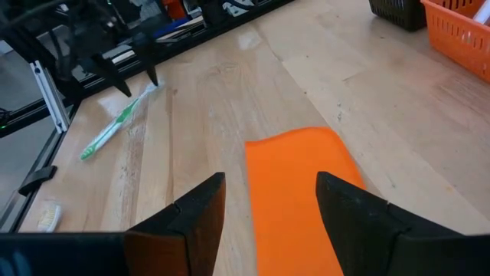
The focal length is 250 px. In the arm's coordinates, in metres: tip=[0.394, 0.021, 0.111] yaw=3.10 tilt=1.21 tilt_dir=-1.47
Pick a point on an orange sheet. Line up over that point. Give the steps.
Orange sheet: at (286, 157)
Where the gripper would land: (315, 266)
Error right in the picture ≈ -0.007 m
Error up in the picture ≈ 0.105 m
Picture right, in the arm's axes = (cos(yaw), sin(yaw)) = (cos(3.10), sin(3.10)) = (-0.999, 0.042)
Picture up, in the arm's axes = (-sin(yaw), cos(yaw)) = (-0.042, -0.999)
Move = error right · picture right + error up · picture up = -0.007 · (-0.999, 0.042) + 0.105 · (-0.042, -0.999) = (0.003, -0.105) m
Target = tip + move = (0.394, 0.021) + (0.003, -0.105) = (0.397, -0.084) m
Length of the move = √(0.003² + (-0.105)²) = 0.105 m
Lined up already (within 0.02 m)? 0.105 ≥ 0.02, so no
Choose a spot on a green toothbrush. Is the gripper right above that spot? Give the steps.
Green toothbrush: at (115, 126)
Where the gripper would land: (315, 266)
Error right in the picture ≈ -0.280 m
Error up in the picture ≈ 0.251 m
Picture right, in the arm's axes = (cos(yaw), sin(yaw)) = (cos(3.10), sin(3.10)) = (-0.999, 0.042)
Picture up, in the arm's axes = (-sin(yaw), cos(yaw)) = (-0.042, -0.999)
Move = error right · picture right + error up · picture up = -0.280 · (-0.999, 0.042) + 0.251 · (-0.042, -0.999) = (0.269, -0.263) m
Target = tip + move = (0.394, 0.021) + (0.269, -0.263) = (0.663, -0.242) m
Length of the move = √(0.269² + (-0.263)²) = 0.376 m
Lined up (within 0.02 m)? 0.376 ≥ 0.02, so no
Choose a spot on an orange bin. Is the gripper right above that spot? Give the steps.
Orange bin: at (458, 34)
Where the gripper would land: (315, 266)
Error right in the picture ≈ 0.180 m
Error up in the picture ≈ 0.173 m
Picture right, in the arm's axes = (cos(yaw), sin(yaw)) = (cos(3.10), sin(3.10)) = (-0.999, 0.042)
Picture up, in the arm's axes = (-sin(yaw), cos(yaw)) = (-0.042, -0.999)
Move = error right · picture right + error up · picture up = 0.180 · (-0.999, 0.042) + 0.173 · (-0.042, -0.999) = (-0.187, -0.165) m
Target = tip + move = (0.394, 0.021) + (-0.187, -0.165) = (0.207, -0.144) m
Length of the move = √((-0.187)² + (-0.165)²) = 0.249 m
Lined up (within 0.02 m)? 0.249 ≥ 0.02, so no
